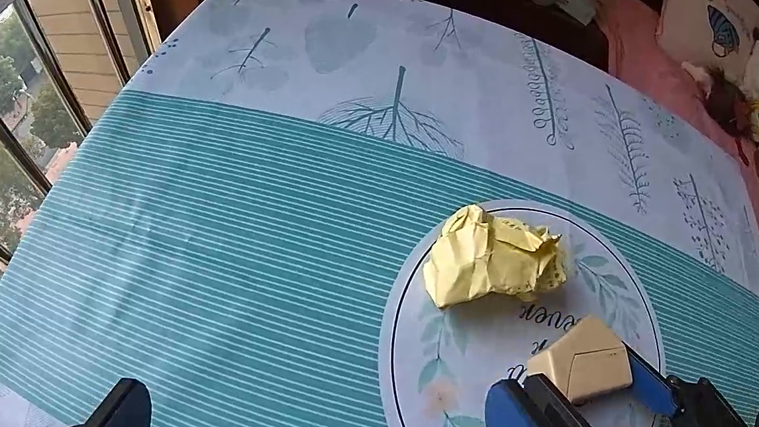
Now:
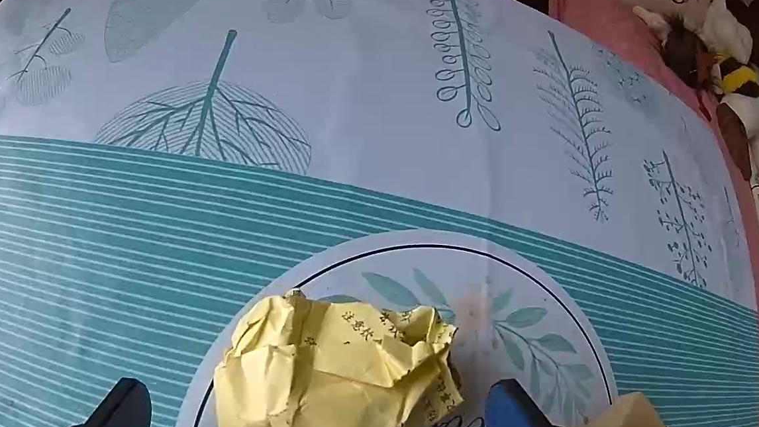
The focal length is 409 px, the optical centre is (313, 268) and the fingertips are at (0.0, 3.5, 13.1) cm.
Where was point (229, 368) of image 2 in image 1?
[448, 237]
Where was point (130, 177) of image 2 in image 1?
[349, 146]
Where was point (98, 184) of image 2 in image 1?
[325, 147]
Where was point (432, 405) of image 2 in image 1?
[551, 277]
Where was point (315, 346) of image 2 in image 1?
[494, 230]
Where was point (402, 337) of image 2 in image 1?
[535, 232]
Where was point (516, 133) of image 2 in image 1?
[584, 152]
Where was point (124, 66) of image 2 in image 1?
[329, 77]
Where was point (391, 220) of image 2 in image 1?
[512, 192]
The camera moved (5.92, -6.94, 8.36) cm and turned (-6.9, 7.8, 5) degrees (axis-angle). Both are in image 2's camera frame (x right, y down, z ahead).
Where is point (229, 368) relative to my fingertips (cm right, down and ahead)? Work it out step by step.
In image 1: (448, 237)
Lens distortion: small
Corrected for the turn = (448, 237) rotated by (6.9, -7.8, -5) degrees = (385, 180)
Parallax in y = 180 - 368 = -188 px
Pixels from centre = 180 - 268 = -88 px
Depth = (focal length * move down - pixels from centre * move ahead) / parallax = (409 * (-6.94) - (-88) * 8.36) / (-188) = (-2838.46 - (-735.68)) / (-188) = -2102.78 / (-188) = 11.2 cm
Right of the camera = (x - centre x) * depth / focal length = (229 - 313) * 11.2 / 409 = -2.3 cm
Down from the camera = (y - centre y) * depth / focal length = (368 - 268) * 11.2 / 409 = 2.7 cm
From the fingertips = (right, down, depth) - fingertips = (-2.3, 2.7, 11.2) - (0.0, 3.5, 13.1) = (-2.3, -0.8, -1.9) cm
Is that point where the fingertips would close? maybe
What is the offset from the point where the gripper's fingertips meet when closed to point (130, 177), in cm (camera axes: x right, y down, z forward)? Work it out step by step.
In image 1: (349, 146)
Lens distortion: too large to triangulate
Depth by eye ≈ 15.8 cm
Right of the camera ≈ -7.8 cm
Down from the camera ≈ -3.9 cm
From the fingertips = (right, down, depth) - fingertips = (-7.8, -3.9, 15.8) - (0.0, 3.5, 13.1) = (-7.8, -7.4, 2.7) cm
Is that point where the fingertips would close? no
